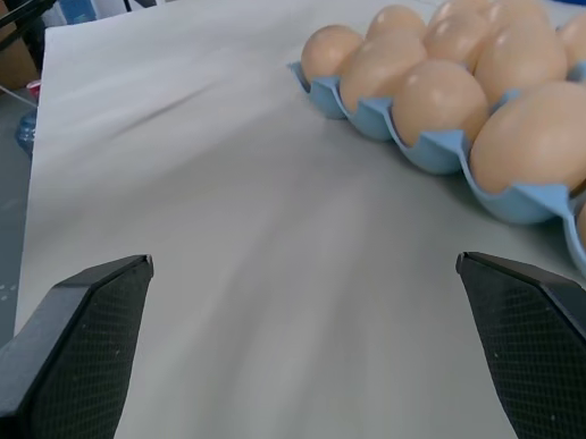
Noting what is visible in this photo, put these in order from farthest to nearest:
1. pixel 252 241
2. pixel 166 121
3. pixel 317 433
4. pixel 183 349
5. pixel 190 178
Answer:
pixel 166 121
pixel 190 178
pixel 252 241
pixel 183 349
pixel 317 433

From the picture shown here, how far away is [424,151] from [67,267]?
0.170 meters

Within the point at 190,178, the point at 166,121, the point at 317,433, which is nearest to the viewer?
the point at 317,433

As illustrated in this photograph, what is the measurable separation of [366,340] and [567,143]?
0.097 metres

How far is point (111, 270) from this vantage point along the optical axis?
85mm

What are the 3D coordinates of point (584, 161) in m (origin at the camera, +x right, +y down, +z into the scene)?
(0.101, -0.020, 0.156)

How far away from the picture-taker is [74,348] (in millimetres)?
64

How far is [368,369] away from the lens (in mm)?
144

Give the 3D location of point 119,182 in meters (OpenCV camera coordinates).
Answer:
(-0.101, -0.022, 0.260)

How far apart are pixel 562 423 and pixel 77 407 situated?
7.2 cm

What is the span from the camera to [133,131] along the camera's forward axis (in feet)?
1.030

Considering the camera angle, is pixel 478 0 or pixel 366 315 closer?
pixel 366 315

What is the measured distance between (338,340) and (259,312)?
33 mm

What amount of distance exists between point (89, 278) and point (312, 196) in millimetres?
153

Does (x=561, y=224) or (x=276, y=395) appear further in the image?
(x=561, y=224)

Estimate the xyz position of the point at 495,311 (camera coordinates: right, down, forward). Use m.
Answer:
(0.040, 0.018, 0.088)

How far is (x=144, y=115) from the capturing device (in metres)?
0.333

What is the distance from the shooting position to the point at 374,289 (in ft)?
0.558

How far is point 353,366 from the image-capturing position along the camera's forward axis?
0.146 metres

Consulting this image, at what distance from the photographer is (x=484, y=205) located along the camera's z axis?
0.182m

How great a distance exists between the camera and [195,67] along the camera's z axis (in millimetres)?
400

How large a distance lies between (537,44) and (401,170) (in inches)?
3.27

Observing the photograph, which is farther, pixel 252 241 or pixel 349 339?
pixel 252 241
